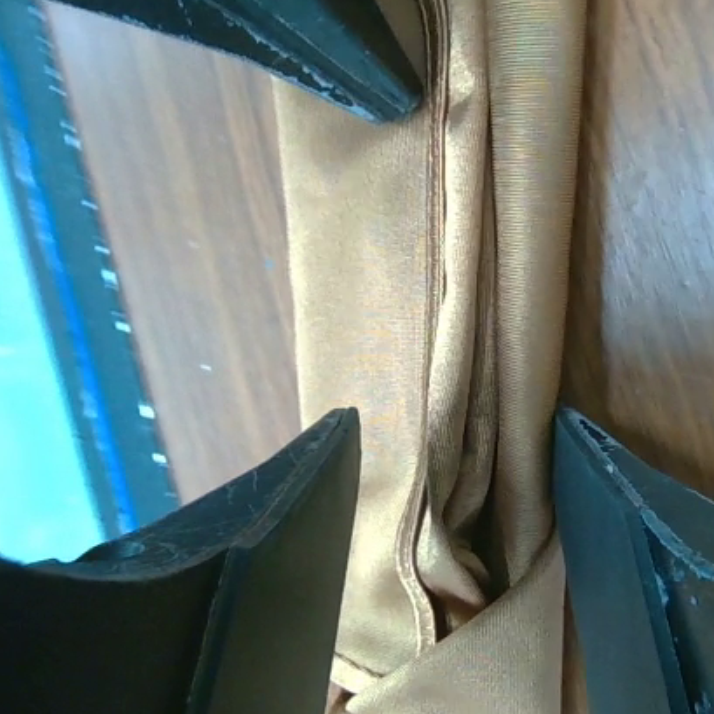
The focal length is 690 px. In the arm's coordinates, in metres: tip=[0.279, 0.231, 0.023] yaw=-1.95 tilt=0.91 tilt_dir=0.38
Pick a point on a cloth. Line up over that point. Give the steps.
Cloth: at (430, 220)
Where the gripper would land: (454, 423)
Gap right in the picture ≈ -0.014 m
Gap up in the picture ≈ 0.042 m
Picture right, in the arm's axes = (cos(yaw), sin(yaw)) = (cos(-1.95), sin(-1.95)) = (-0.370, -0.929)
Picture up, in the arm's axes = (-sin(yaw), cos(yaw)) = (0.929, -0.370)
Move = gap right × picture right + gap up × picture up = -0.014 × (-0.370, -0.929) + 0.042 × (0.929, -0.370) = (0.044, -0.003) m
Target = tip + move = (0.279, 0.231) + (0.044, -0.003) = (0.323, 0.228) m
Length of the move = √(0.044² + (-0.003)²) = 0.044 m
Lined up before the move (within 0.02 m)? 0.044 ≥ 0.02, so no
